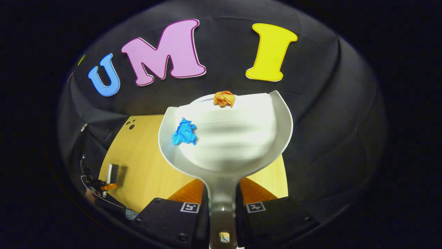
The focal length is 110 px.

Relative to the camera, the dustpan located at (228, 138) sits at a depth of 15.0 centimetres.
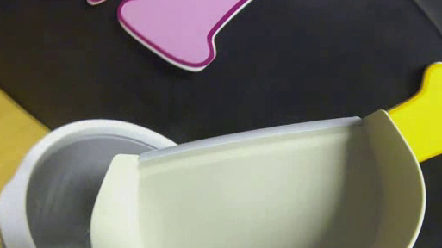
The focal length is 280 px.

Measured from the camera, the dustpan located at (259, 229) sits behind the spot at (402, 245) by 4.8 centimetres.
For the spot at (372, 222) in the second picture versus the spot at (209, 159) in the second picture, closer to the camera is the spot at (372, 222) in the second picture.
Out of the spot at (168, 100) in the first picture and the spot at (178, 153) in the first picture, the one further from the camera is the spot at (168, 100) in the first picture.
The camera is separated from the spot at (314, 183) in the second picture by 16.6 centimetres.
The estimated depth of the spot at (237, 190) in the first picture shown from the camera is 8.9 centimetres.
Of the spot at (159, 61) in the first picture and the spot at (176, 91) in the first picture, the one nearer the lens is the spot at (159, 61) in the first picture.
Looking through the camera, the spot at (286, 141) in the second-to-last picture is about 11.1 centimetres away.
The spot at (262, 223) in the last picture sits 15.8 centimetres from the camera.
